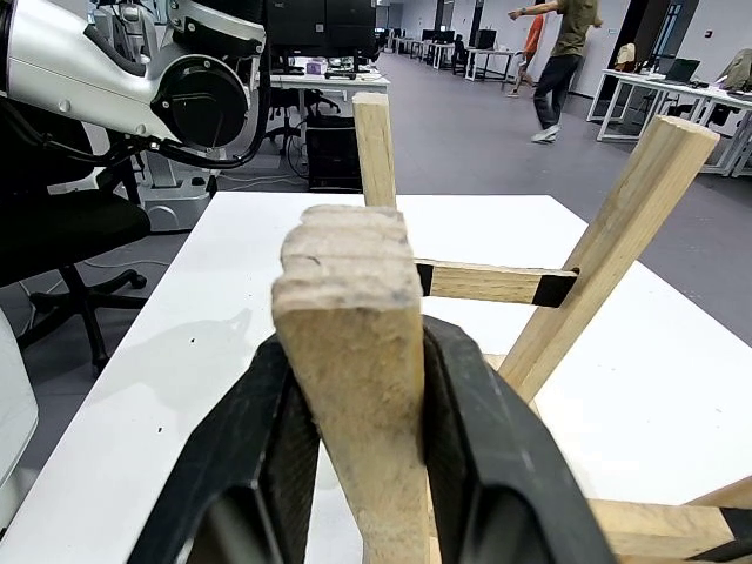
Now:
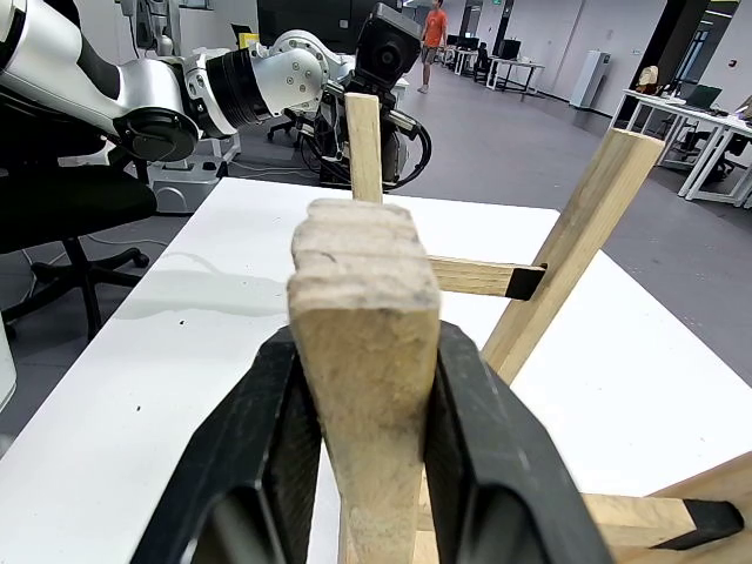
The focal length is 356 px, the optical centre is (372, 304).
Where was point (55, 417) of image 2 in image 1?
[78, 446]
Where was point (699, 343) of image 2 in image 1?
[704, 316]
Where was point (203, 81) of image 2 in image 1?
moved
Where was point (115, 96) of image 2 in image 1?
moved
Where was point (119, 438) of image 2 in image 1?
[144, 461]
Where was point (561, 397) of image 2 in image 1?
[574, 381]
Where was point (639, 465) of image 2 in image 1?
[658, 441]
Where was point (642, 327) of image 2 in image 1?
[646, 304]
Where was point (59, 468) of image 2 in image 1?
[87, 495]
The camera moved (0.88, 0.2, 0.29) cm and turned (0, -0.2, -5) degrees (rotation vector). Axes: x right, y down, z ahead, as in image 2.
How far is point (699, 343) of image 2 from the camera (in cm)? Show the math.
Same point in image 1: (704, 316)
Lens distortion: small
Corrected for the turn = (704, 316) rotated by (0, 0.2, 5) degrees = (704, 345)
Disparity in x = 704 - 699 = 5 px, too small to triangulate
Depth ≈ 41.7 cm
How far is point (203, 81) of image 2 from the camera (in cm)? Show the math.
Same point in image 1: it moved, so can't triangulate
Depth ≈ 33.0 cm
